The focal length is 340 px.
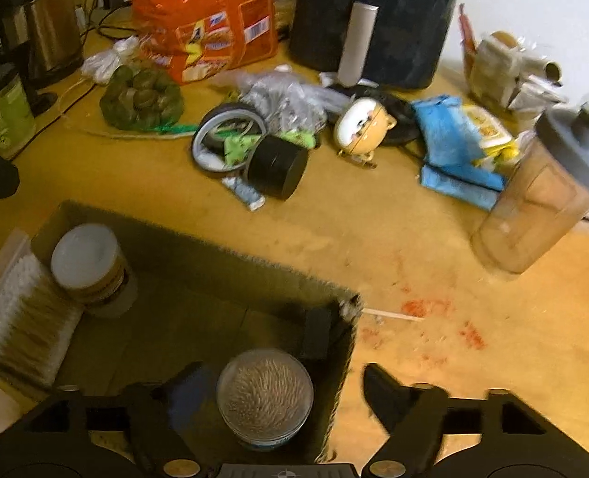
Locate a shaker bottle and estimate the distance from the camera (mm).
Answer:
(556, 183), 222 mm

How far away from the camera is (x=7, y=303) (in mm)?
161

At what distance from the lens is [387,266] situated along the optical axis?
0.314m

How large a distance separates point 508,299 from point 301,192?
0.241 meters

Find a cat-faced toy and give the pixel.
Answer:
(364,129)

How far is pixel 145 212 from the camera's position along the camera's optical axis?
1.058 feet

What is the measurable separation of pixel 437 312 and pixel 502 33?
1.824 ft

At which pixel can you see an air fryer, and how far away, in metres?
[374, 15], 0.387 metres

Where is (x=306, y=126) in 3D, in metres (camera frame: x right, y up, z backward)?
(0.014, 0.131, -0.394)

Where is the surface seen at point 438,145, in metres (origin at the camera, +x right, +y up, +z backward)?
(0.176, 0.119, -0.398)

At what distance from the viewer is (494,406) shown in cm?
7.2

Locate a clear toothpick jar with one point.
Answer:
[265,395]

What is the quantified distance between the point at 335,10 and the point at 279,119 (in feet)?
0.732

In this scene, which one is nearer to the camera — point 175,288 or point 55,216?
point 55,216

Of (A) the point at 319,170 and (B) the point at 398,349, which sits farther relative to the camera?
(A) the point at 319,170

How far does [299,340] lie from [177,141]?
27.5 centimetres

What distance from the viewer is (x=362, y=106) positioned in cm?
36.3

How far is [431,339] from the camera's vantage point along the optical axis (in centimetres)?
27.4

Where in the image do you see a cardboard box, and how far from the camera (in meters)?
(205, 246), 0.215 meters

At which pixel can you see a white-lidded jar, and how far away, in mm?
(86,258), 210 mm

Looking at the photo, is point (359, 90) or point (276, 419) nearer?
point (276, 419)

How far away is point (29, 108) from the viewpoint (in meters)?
0.376

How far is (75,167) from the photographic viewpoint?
35.5 centimetres
